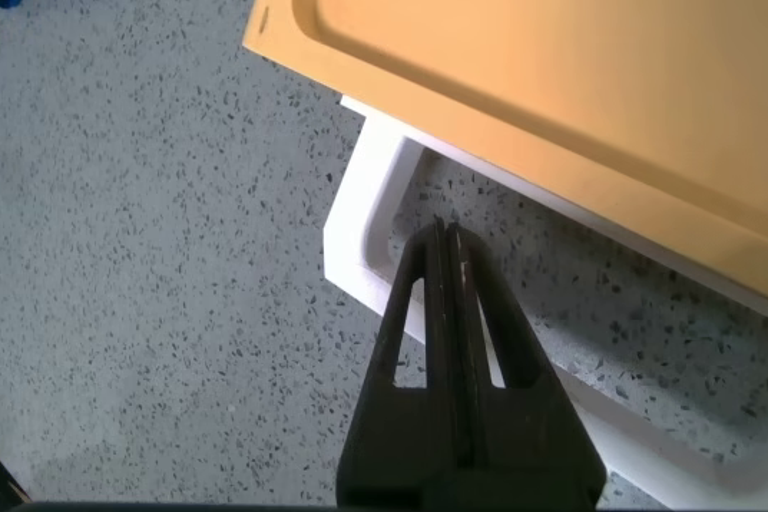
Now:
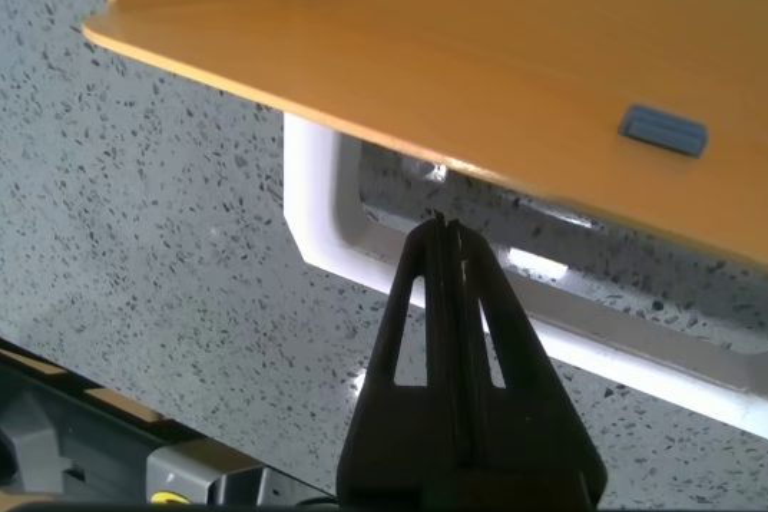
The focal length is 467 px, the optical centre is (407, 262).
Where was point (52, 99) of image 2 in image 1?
[141, 363]
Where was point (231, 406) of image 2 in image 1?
out of view
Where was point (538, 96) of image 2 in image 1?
hidden
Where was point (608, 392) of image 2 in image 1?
out of view
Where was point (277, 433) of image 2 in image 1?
out of view
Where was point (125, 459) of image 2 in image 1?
out of view
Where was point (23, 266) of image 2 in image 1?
[72, 450]
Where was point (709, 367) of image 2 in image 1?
out of view
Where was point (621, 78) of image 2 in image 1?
hidden
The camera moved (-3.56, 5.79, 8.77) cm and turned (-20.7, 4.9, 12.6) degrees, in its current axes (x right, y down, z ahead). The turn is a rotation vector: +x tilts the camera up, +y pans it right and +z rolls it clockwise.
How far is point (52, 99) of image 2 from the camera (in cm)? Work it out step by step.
Match in image 1: (141, 363)
Lens distortion: small
With the camera's turn undone = (141, 363) rotated by (20.7, -4.9, -12.6) degrees = (107, 256)
Disparity in y = 256 − 99 = 157 px
Pixels from centre = 256 − 262 = -6 px
Depth = (focal length × move down − pixels from centre × move ahead) ÷ disparity = (467 × 5.79 − (-6) × 8.77) ÷ 157 = (2703.93 − (-52.62)) ÷ 157 = 2756.55 ÷ 157 = 17.6 cm
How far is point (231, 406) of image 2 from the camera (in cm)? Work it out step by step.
Match in image 1: out of view, so can't triangulate
Estimated depth ≈ 23.5 cm
